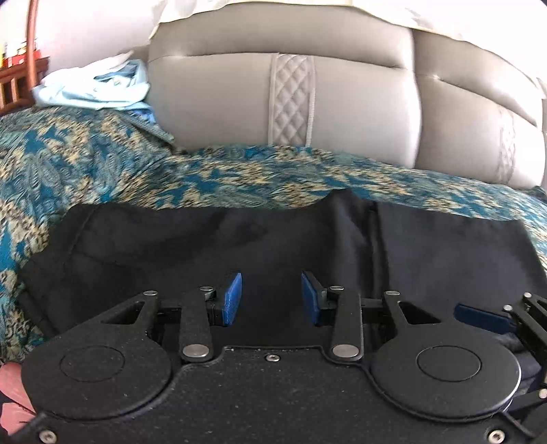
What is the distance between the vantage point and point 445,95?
504 mm

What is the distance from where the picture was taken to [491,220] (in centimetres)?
29.6

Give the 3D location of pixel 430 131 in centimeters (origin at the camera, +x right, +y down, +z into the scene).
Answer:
(39.4, -21.4, 53.2)

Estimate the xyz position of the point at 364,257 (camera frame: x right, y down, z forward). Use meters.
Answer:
(0.087, 0.041, 0.234)

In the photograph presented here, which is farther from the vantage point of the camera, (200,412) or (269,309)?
(269,309)

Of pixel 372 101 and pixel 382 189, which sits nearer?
pixel 382 189

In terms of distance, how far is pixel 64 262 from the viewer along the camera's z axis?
19.9 centimetres

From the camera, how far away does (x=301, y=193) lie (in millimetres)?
366

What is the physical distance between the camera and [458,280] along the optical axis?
0.224 metres

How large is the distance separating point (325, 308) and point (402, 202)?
30.6 cm

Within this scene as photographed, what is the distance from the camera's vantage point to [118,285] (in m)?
0.199

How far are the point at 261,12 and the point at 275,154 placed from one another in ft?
1.165

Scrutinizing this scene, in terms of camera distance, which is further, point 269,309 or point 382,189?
point 382,189

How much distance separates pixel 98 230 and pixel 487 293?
0.450 metres

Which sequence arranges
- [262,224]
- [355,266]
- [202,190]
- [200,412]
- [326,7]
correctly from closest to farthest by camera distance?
[200,412] < [355,266] < [262,224] < [202,190] < [326,7]

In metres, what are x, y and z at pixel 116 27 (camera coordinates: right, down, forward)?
(-0.611, -0.730, 0.634)

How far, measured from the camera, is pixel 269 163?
18.27 inches

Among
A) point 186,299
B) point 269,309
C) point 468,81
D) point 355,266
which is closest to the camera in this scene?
point 186,299

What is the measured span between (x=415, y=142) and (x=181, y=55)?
0.618m

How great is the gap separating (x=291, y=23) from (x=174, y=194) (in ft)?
1.532

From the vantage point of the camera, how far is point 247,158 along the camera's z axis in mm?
502

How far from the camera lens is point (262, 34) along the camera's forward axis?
481mm

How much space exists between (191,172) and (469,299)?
454mm
